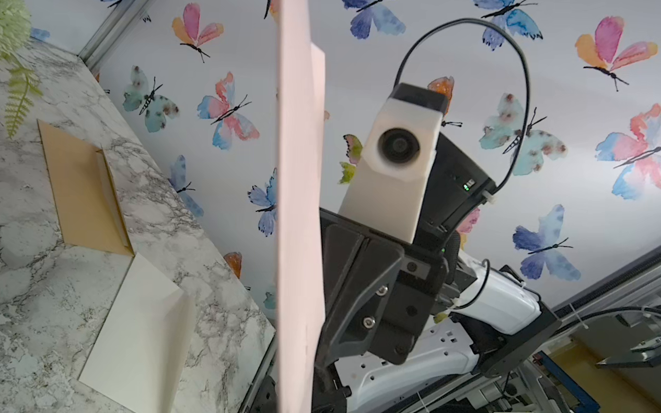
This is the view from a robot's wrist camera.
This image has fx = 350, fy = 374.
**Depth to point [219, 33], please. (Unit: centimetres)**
77.7

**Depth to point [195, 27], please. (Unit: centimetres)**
78.0

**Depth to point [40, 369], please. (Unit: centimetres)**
28.6

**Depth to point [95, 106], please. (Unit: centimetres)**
66.2

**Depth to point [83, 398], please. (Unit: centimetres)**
30.6

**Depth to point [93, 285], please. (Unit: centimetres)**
39.9

